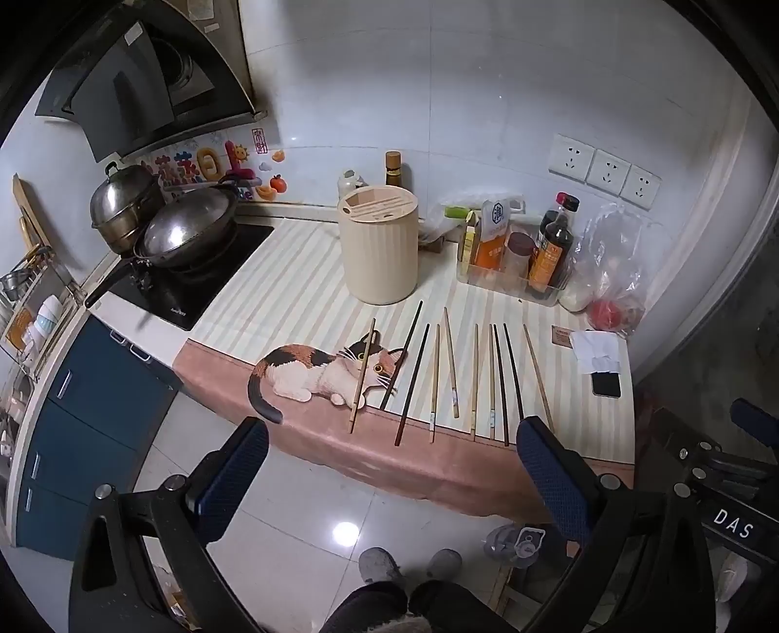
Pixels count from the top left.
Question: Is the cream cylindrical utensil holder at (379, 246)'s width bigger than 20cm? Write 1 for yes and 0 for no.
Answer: 0

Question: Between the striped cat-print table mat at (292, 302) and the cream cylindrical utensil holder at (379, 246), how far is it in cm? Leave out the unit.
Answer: 24.4

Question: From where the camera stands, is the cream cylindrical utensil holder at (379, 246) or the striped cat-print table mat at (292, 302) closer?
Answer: cream cylindrical utensil holder

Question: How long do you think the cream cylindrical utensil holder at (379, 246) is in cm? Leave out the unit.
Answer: 24.1

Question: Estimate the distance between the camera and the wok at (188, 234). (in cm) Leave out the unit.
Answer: 60.7

